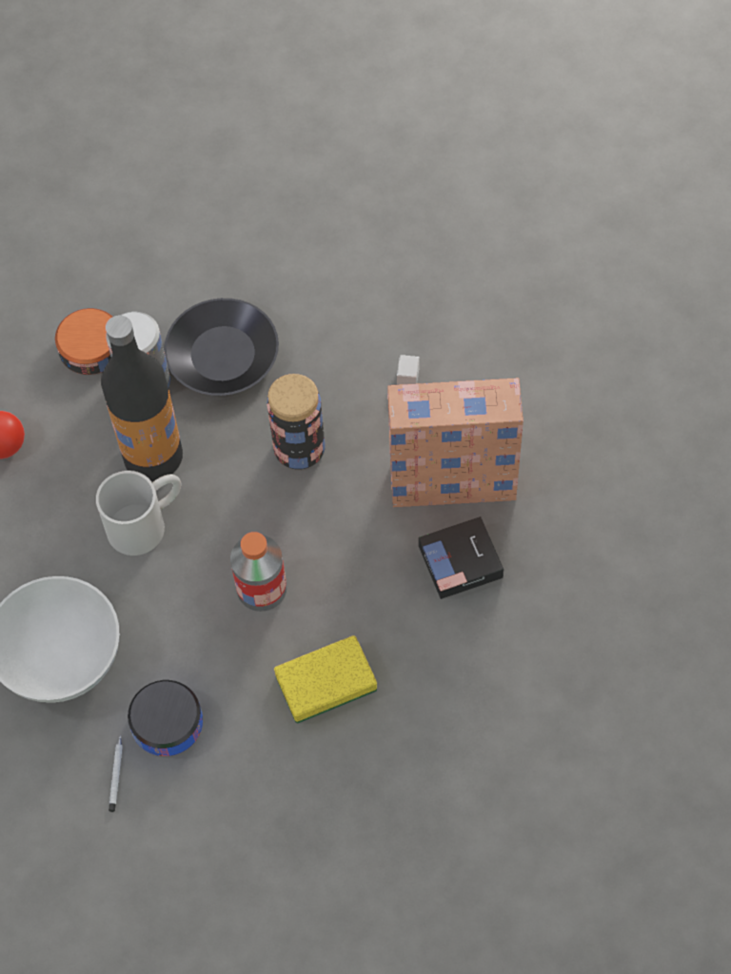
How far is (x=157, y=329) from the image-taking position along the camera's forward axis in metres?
2.34

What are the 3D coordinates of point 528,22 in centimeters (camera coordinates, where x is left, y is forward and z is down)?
(-23.4, 270.9, -66.5)

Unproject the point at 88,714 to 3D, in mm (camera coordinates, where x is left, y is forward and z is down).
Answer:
(328, 2234, 269)

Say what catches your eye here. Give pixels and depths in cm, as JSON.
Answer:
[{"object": "sponge", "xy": [325, 679], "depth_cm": 221.9}, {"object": "can", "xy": [165, 717], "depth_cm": 219.2}]

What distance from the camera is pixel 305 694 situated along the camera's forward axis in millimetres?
2211

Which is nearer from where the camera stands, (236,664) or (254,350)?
(236,664)

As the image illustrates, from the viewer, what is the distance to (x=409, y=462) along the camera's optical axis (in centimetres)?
225.0

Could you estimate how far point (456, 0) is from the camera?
8.962 feet

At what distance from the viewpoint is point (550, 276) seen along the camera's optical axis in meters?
2.50

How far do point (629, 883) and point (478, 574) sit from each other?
1.332 feet

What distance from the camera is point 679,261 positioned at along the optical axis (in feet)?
8.24

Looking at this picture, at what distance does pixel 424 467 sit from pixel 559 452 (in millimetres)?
210

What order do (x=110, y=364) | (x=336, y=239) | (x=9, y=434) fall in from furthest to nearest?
(x=336, y=239), (x=9, y=434), (x=110, y=364)

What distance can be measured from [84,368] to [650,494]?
739 mm

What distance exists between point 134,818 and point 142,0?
1232 millimetres

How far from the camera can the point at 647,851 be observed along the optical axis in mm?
2138

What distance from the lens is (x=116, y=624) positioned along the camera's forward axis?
7.285ft

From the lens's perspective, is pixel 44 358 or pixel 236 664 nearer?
pixel 236 664
